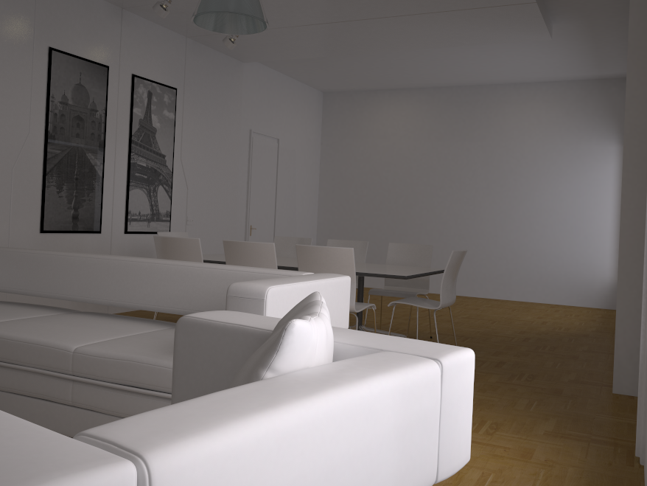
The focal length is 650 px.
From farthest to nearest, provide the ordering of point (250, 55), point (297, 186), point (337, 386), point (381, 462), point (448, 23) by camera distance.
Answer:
point (297, 186) > point (250, 55) > point (448, 23) > point (381, 462) > point (337, 386)

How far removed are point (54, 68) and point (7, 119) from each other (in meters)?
0.75

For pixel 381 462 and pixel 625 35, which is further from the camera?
pixel 625 35

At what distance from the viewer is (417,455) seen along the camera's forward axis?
1212 mm

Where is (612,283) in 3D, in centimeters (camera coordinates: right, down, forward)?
(436, 61, 988)

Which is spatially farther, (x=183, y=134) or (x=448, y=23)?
(x=183, y=134)

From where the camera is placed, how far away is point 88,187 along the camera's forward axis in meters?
6.73

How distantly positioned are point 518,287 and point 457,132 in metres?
2.73

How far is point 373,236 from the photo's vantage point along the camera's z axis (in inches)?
454

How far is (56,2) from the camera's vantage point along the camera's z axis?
245 inches

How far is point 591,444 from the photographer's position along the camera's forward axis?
347 centimetres

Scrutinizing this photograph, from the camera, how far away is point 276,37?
7.88 metres

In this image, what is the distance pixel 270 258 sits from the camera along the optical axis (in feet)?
16.6

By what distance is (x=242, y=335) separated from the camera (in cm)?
160

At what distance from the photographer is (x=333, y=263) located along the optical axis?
4821mm

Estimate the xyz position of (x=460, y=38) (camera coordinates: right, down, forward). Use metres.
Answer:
(1.60, -2.39, 7.56)

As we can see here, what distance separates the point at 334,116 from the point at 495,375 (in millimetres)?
7691

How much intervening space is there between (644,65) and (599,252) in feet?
19.6

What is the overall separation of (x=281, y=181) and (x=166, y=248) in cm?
538

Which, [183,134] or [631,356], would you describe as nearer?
[631,356]

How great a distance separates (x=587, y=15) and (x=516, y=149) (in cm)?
356

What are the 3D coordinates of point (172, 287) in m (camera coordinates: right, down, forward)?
(-0.78, 0.23, 3.37)

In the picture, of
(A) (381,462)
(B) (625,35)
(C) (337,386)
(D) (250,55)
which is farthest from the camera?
(D) (250,55)
